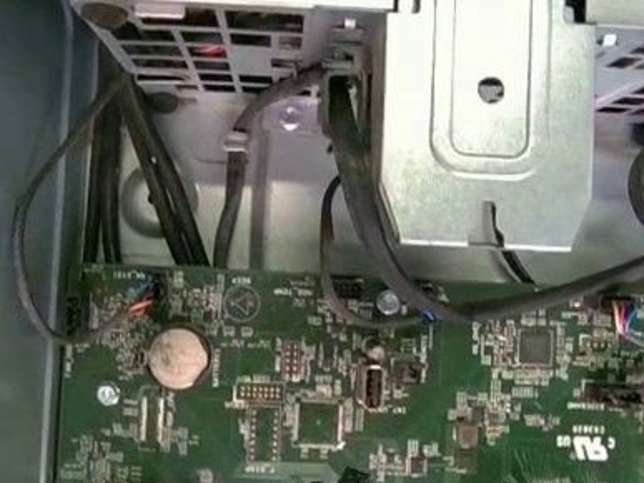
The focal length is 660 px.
Query: Pick the nearer of the silver drive cage at column 491, row 44 and the coin battery at column 178, row 357.
[1] the silver drive cage
[2] the coin battery
Result: 1
Query: Report the point-to-point distance between the coin battery at column 178, row 357 and the silver drive cage at column 491, row 44.
[1] 41.4 centimeters
[2] 13.8 centimeters
[3] 23.9 centimeters
[4] 8.0 centimeters
Result: 2
Query: What's the minimum gripper opening that fits around the coin battery at column 178, row 357, in cm?
Result: 2.1 centimeters
